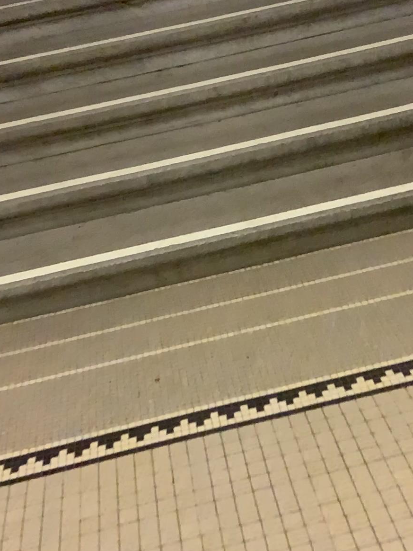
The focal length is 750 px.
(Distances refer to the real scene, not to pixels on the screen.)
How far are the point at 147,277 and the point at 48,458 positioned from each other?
0.85 m

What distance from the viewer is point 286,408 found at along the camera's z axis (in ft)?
6.34

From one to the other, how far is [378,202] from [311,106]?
54cm

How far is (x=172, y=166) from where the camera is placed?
2.77m

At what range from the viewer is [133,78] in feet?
10.1

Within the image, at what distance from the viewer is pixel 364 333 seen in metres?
2.14

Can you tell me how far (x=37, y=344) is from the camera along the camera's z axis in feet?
7.98

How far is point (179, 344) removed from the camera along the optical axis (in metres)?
2.28

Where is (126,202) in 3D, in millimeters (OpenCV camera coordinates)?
(-290, -265, 2758)

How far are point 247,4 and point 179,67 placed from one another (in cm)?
46

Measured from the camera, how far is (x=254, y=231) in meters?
2.54

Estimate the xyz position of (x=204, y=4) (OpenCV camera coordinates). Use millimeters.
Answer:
(-8, -1179, 3277)

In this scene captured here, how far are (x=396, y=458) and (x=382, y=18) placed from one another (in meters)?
2.07

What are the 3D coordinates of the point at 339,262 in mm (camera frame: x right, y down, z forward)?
(444, -42, 2501)

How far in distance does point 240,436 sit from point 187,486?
19 cm

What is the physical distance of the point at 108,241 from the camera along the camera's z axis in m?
2.61

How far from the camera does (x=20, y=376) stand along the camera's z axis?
2.29 m
